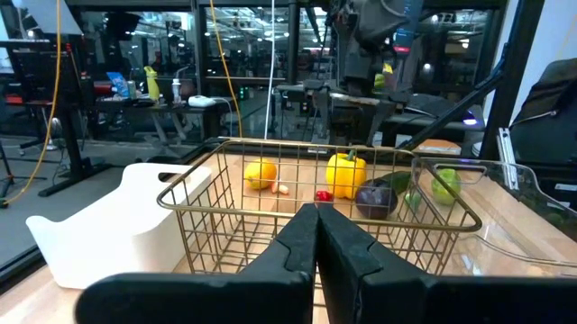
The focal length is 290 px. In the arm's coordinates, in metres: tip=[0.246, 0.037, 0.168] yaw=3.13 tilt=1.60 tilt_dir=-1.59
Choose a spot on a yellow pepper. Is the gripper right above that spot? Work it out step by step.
Yellow pepper: at (349, 175)
Where the gripper would land: below the picture
Offset right in the picture ≈ 0.094 m
Offset up in the picture ≈ 0.373 m
Picture right, in the arm's axes = (cos(yaw), sin(yaw)) = (cos(3.13), sin(3.13)) = (-1.000, 0.012)
Picture up, in the arm's axes = (-sin(yaw), cos(yaw)) = (-0.012, -1.000)
Move = offset right × picture right + offset up × picture up = 0.094 × (-1.000, 0.012) + 0.373 × (-0.012, -1.000) = (-0.098, -0.372) m
Goal = tip + move = (0.246, 0.037) + (-0.098, -0.372) = (0.148, -0.335) m
Distance to move = √((-0.098)² + (-0.372)²) = 0.385 m
Lined up (within 0.02 m)? 0.385 ≥ 0.02, so no
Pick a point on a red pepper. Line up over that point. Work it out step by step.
Red pepper: at (323, 194)
Where the gripper would land: below the picture
Offset right in the picture ≈ 0.051 m
Offset up in the picture ≈ 0.377 m
Picture right, in the arm's axes = (cos(yaw), sin(yaw)) = (cos(3.13), sin(3.13)) = (-1.000, 0.012)
Picture up, in the arm's axes = (-sin(yaw), cos(yaw)) = (-0.012, -1.000)
Move = offset right × picture right + offset up × picture up = 0.051 × (-1.000, 0.012) + 0.377 × (-0.012, -1.000) = (-0.056, -0.376) m
Goal = tip + move = (0.246, 0.037) + (-0.056, -0.376) = (0.190, -0.339) m
Distance to move = √((-0.056)² + (-0.376)²) = 0.380 m
Already lined up (within 0.02 m)? 0.380 ≥ 0.02, so no
